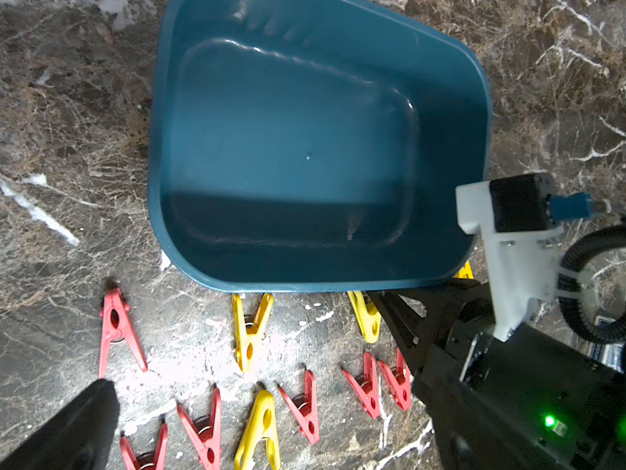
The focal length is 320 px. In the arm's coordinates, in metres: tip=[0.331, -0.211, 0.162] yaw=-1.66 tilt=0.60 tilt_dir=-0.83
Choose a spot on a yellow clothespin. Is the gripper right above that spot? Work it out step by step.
Yellow clothespin: pixel (365, 322)
Where the gripper would land: (183, 276)
Gap right in the image ≈ 0.153 m
Gap up in the image ≈ -0.051 m
Image right, in the arm's axes = (cos(yaw), sin(yaw)) = (cos(-1.66), sin(-1.66)) = (-0.089, -0.996)
Image up, in the arm's axes = (-sin(yaw), cos(yaw)) = (0.996, -0.089)
Move = gap right × image right + gap up × image up = 0.153 × (-0.089, -0.996) + (-0.051) × (0.996, -0.089) = (-0.064, -0.148) m
Goal = tip + move = (0.331, -0.211) + (-0.064, -0.148) = (0.267, -0.359) m
Length of the move = √((-0.064)² + (-0.148)²) = 0.161 m
Lined up (within 0.02 m)? 0.161 ≥ 0.02, so no
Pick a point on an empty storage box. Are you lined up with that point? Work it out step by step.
Empty storage box: pixel (290, 129)
Where the gripper would land: (183, 276)
Gap right in the image ≈ 0.080 m
Gap up in the image ≈ 0.102 m
Image right, in the arm's axes = (cos(yaw), sin(yaw)) = (cos(-1.66), sin(-1.66)) = (-0.089, -0.996)
Image up, in the arm's axes = (-sin(yaw), cos(yaw)) = (0.996, -0.089)
Move = gap right × image right + gap up × image up = 0.080 × (-0.089, -0.996) + 0.102 × (0.996, -0.089) = (0.094, -0.089) m
Goal = tip + move = (0.331, -0.211) + (0.094, -0.089) = (0.425, -0.300) m
Length of the move = √(0.094² + (-0.089)²) = 0.129 m
Lined up (within 0.02 m)? 0.129 ≥ 0.02, so no
